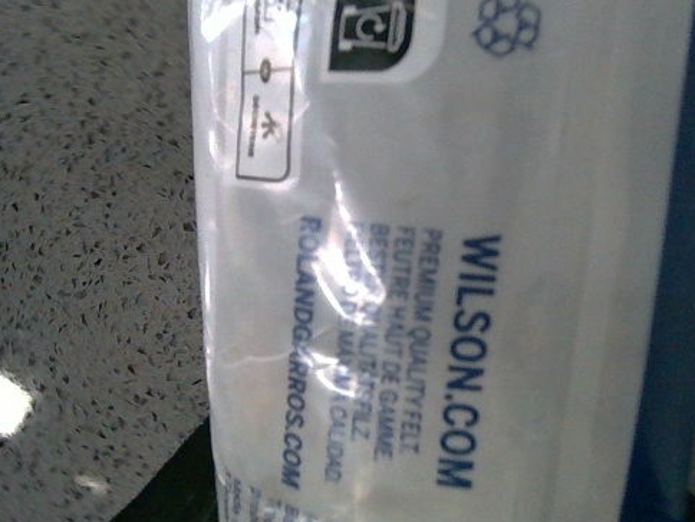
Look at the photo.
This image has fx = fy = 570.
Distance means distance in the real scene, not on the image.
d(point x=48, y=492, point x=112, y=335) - 0.048 m.
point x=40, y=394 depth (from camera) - 0.154 m.
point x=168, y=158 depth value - 0.149 m.
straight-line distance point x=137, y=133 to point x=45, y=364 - 0.067 m.
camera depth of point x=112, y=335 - 0.152 m.
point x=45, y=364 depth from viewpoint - 0.153 m.
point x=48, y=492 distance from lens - 0.155 m.
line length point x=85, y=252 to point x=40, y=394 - 0.041 m.
